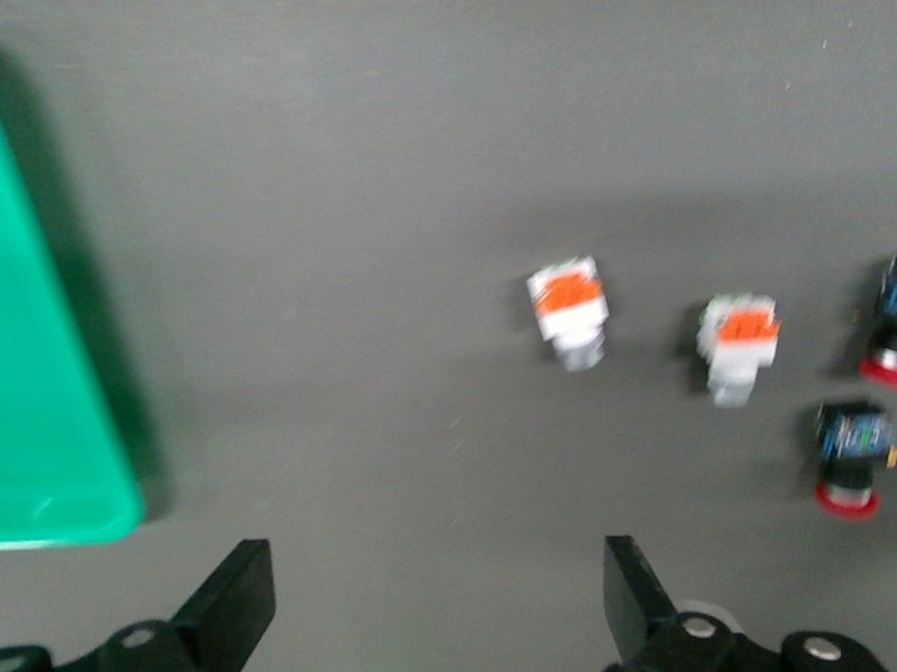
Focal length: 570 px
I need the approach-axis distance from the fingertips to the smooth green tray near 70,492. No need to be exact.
26 centimeters
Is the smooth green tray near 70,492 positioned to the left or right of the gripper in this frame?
Left
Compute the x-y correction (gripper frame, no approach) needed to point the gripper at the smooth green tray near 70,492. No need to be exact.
30 centimeters to the left and 6 centimeters down
